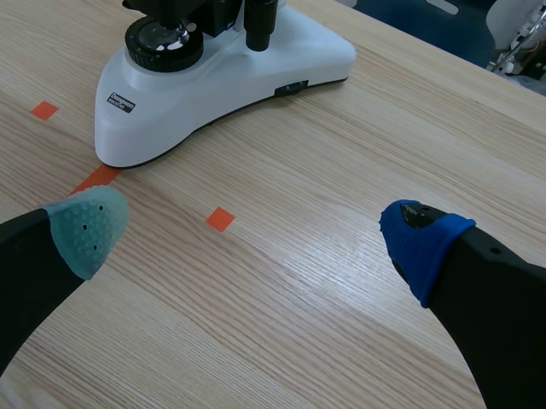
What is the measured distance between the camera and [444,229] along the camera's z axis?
88mm

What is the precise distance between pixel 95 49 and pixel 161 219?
23.9 centimetres

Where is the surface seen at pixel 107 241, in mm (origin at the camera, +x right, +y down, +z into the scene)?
(-53, 12, 103)

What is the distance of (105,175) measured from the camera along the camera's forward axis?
310 mm

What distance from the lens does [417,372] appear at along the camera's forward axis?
0.265 meters

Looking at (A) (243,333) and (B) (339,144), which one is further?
(B) (339,144)

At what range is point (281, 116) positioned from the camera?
1.223 feet

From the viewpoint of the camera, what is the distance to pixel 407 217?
103 mm

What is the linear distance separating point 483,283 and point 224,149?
11.54 inches

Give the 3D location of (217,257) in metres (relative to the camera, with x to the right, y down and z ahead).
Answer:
(-0.052, 0.047, 0.287)

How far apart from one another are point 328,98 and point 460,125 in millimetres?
166

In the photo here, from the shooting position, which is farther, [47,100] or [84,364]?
[47,100]

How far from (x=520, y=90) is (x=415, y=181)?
24.8 cm

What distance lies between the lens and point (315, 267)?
0.969 feet

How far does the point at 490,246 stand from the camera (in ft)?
0.260

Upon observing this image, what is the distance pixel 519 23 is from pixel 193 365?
1829mm

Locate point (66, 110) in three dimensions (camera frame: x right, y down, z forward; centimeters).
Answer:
(-21.8, -9.5, 33.9)

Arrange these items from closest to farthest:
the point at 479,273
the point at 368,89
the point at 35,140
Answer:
1. the point at 479,273
2. the point at 35,140
3. the point at 368,89

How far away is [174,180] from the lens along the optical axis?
1.040ft

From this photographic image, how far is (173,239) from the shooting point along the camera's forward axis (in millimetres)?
290

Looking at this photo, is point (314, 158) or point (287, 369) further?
point (314, 158)

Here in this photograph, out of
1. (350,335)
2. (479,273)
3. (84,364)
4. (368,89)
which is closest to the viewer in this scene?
(479,273)
